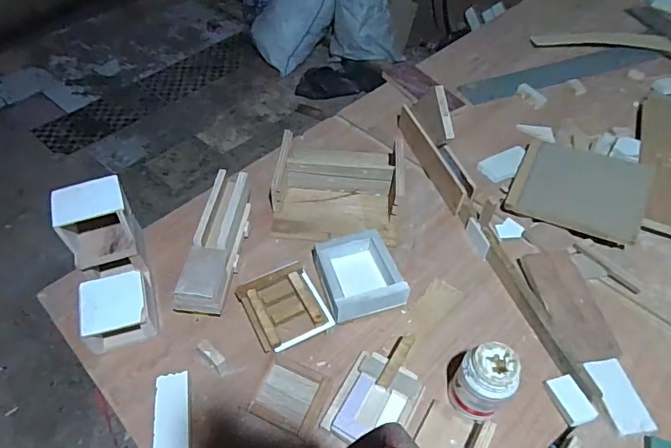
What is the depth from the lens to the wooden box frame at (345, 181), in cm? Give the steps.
Edges: (270, 188), (404, 188)
Physical span parallel to the image plane ≈ 27.9 cm
Apparent span = 404 - 270 = 134 px
Focal length ≈ 480 px
Distance = focal length * physical span / apparent span = 480 * 27.9 / 134 = 99.9 cm
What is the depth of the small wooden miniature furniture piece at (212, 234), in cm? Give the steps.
Edges: (242, 171), (194, 313)
Physical span parallel to the image plane ≈ 28.2 cm
Apparent span = sqrt((242 - 194)^2 + (313 - 171)^2) = 150 px
Distance = focal length * physical span / apparent span = 480 * 28.2 / 150 = 90.2 cm
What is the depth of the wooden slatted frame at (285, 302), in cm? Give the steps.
Edges: (267, 273), (301, 342)
Physical span parallel to the image plane ≈ 13.4 cm
Apparent span = sqrt((301 - 267)^2 + (342 - 273)^2) = 77 px
Distance = focal length * physical span / apparent span = 480 * 13.4 / 77 = 83.5 cm
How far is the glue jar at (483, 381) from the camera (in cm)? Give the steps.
Edges: (483, 343), (483, 419)
Physical span parallel to the image plane ≈ 11.3 cm
Apparent span = 419 - 343 = 76 px
Distance = focal length * physical span / apparent span = 480 * 11.3 / 76 = 71.4 cm
